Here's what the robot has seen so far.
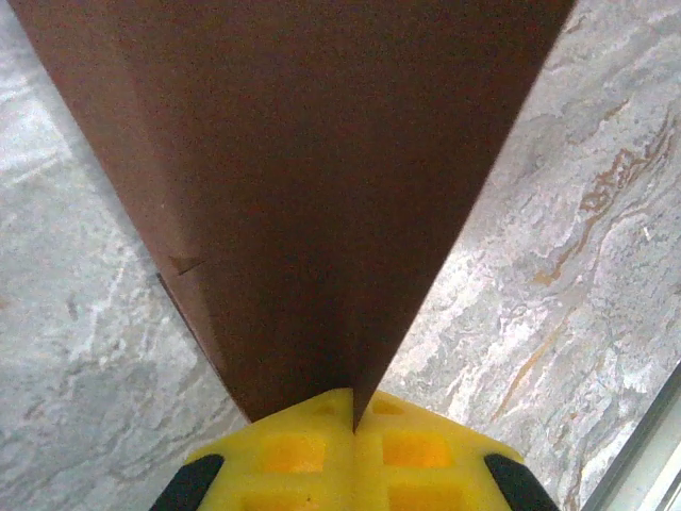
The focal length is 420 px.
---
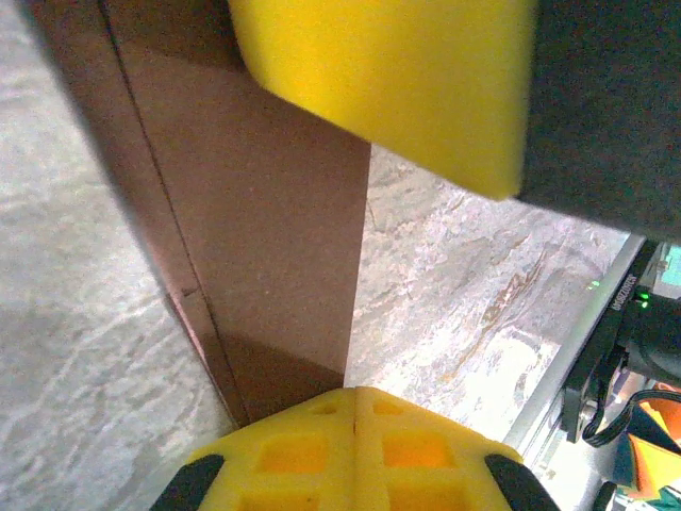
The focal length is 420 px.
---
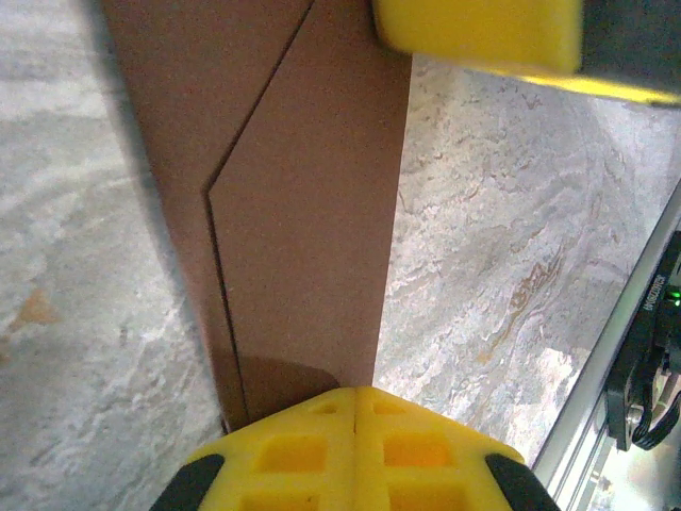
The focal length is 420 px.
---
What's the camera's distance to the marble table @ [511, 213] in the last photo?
The depth is 5.6 inches.
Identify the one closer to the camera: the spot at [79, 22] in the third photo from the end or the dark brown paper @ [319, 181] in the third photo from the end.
The spot at [79, 22] in the third photo from the end, by the look of it.
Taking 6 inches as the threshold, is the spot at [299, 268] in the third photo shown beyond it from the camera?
no
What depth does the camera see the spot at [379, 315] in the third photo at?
3.9 inches, roughly.
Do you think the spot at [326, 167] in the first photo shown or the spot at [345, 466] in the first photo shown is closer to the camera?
The spot at [345, 466] in the first photo shown.
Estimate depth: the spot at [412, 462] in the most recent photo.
Looks like 2.8 inches.
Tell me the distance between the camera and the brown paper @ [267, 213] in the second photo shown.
Maybe 2.6 inches.
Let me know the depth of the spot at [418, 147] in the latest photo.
4.1 inches, roughly.
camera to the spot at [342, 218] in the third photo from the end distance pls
Estimated at 3.5 inches.
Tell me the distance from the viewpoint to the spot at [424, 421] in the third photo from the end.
Its depth is about 2.9 inches.
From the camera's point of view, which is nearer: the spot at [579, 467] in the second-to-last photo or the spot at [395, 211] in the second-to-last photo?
The spot at [395, 211] in the second-to-last photo, by the look of it.
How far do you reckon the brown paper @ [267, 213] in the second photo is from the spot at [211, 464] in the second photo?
1.5 inches or so.
